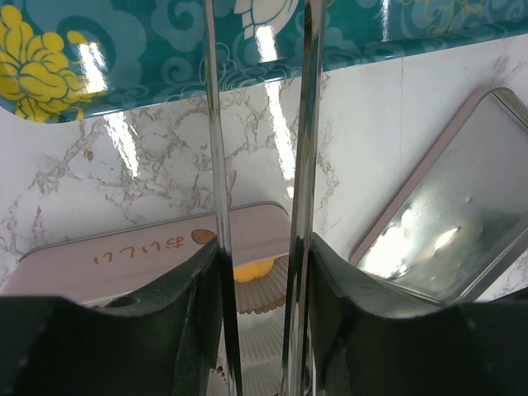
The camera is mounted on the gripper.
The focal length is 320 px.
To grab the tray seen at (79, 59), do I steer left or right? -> left
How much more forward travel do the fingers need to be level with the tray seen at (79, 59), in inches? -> around 2.9 in
